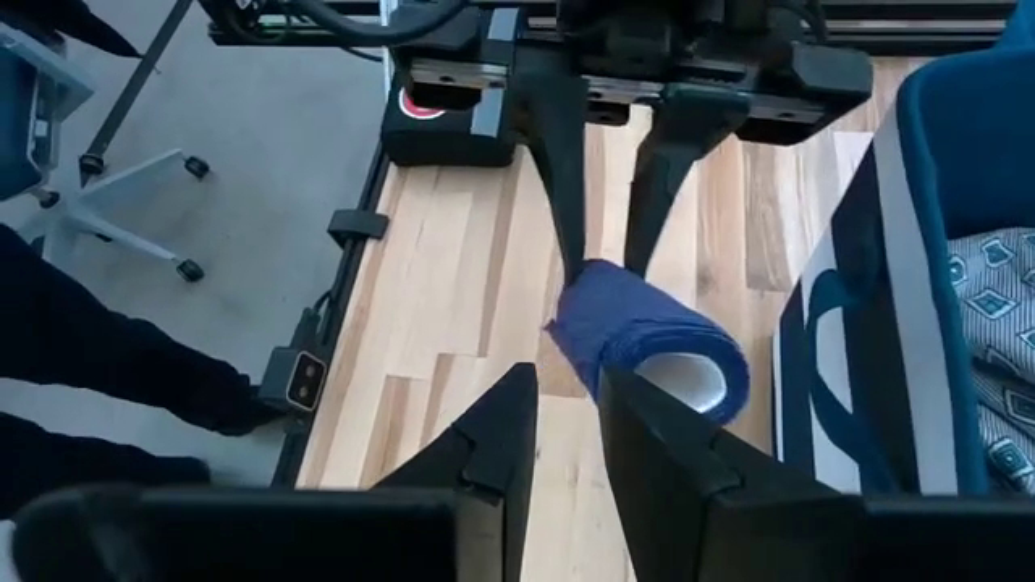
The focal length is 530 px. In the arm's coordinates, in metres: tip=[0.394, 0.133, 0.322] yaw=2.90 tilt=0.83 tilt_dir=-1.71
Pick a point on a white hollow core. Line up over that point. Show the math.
White hollow core: at (684, 374)
Going straight down, the gripper lands at: (575, 509)
Error right in the picture ≈ 0.029 m
Error up in the picture ≈ 0.010 m
Picture right, in the arm's axes = (cos(yaw), sin(yaw)) = (cos(2.90), sin(2.90)) = (-0.971, 0.239)
Picture up, in the arm's axes = (-sin(yaw), cos(yaw)) = (-0.239, -0.971)
Move = error right × picture right + error up × picture up = 0.029 × (-0.971, 0.239) + 0.010 × (-0.239, -0.971) = (-0.031, -0.003) m
Target = tip + move = (0.394, 0.133) + (-0.031, -0.003) = (0.363, 0.130) m
Distance to move = √((-0.031)² + (-0.003)²) = 0.031 m
Lined up to begin with (within 0.02 m)? 0.031 ≥ 0.02, so no
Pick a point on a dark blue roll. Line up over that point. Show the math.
Dark blue roll: at (623, 325)
Going straight down, the gripper lands at: (575, 509)
Error right in the picture ≈ 0.014 m
Error up in the picture ≈ 0.022 m
Picture right, in the arm's axes = (cos(yaw), sin(yaw)) = (cos(2.90), sin(2.90)) = (-0.971, 0.239)
Picture up, in the arm's axes = (-sin(yaw), cos(yaw)) = (-0.239, -0.971)
Move = error right × picture right + error up × picture up = 0.014 × (-0.971, 0.239) + 0.022 × (-0.239, -0.971) = (-0.019, -0.018) m
Target = tip + move = (0.394, 0.133) + (-0.019, -0.018) = (0.375, 0.115) m
Distance to move = √((-0.019)² + (-0.018)²) = 0.026 m
Lined up to begin with (within 0.02 m)? 0.026 ≥ 0.02, so no
